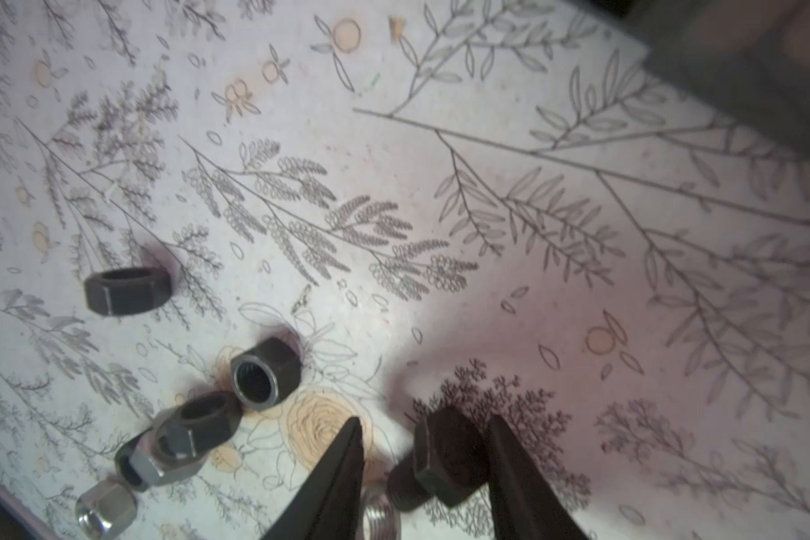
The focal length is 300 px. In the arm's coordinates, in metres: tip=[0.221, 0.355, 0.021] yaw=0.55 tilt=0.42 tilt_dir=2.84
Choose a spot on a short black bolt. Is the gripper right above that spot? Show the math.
Short black bolt: at (446, 460)
Spot straight below the gripper: (421, 436)
Offset right in the image ≈ 0.008 m
Offset up in the image ≈ -0.002 m
Image right, in the arm's axes = (cos(yaw), sin(yaw)) = (cos(0.55), sin(0.55)) = (0.853, 0.523)
Image up, in the arm's axes = (-sin(yaw), cos(yaw)) = (-0.523, 0.853)
Move = offset right * image right + offset up * image up = 0.008 * (0.853, 0.523) + (-0.002) * (-0.523, 0.853) = (0.008, 0.002) m
New position = tip + move = (0.221, 0.355) + (0.008, 0.002) = (0.229, 0.357) m
Length of the move = sqrt(0.008^2 + 0.002^2) = 0.008 m
Lined up (within 0.02 m)? 0.008 < 0.02, so yes
